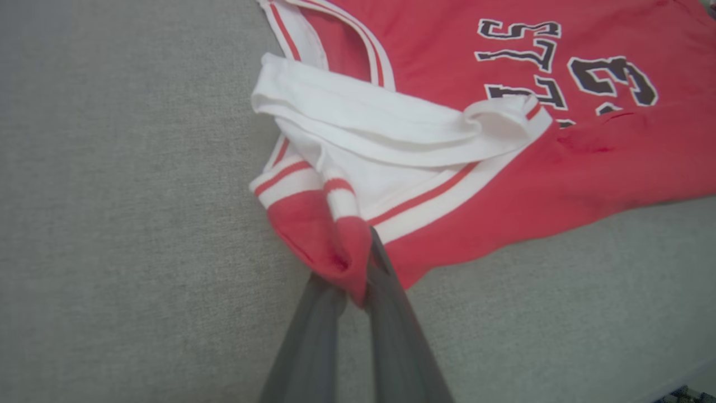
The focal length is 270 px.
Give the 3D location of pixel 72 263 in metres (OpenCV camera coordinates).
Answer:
(-0.118, 0.021, 0.107)

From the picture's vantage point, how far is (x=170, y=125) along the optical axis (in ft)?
0.432

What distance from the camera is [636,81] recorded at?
194 millimetres

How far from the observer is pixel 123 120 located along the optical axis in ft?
0.424

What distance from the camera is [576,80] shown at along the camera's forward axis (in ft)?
0.614

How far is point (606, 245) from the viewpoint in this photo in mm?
155

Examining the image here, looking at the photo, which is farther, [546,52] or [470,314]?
[546,52]

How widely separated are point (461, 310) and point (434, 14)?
0.634 ft

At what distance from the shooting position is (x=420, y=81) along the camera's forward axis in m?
0.160

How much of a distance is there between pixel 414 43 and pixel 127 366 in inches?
8.69

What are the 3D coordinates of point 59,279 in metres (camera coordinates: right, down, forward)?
(-0.123, 0.028, 0.104)

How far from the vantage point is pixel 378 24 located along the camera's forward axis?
173 millimetres

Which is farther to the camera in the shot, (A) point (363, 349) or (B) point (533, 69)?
(B) point (533, 69)

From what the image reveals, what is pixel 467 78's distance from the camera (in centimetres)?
16.8

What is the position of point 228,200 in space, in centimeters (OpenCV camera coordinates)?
(-6.0, -0.5, 12.4)

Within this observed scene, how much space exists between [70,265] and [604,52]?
358mm

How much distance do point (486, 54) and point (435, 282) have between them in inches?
6.16

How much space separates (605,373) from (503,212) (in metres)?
0.095

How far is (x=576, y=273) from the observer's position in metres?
0.145

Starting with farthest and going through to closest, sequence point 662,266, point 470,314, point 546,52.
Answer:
1. point 546,52
2. point 662,266
3. point 470,314

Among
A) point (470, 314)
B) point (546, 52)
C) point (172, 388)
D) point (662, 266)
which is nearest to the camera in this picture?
point (172, 388)

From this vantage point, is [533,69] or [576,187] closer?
[576,187]

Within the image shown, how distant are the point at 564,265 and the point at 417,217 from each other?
0.305 ft
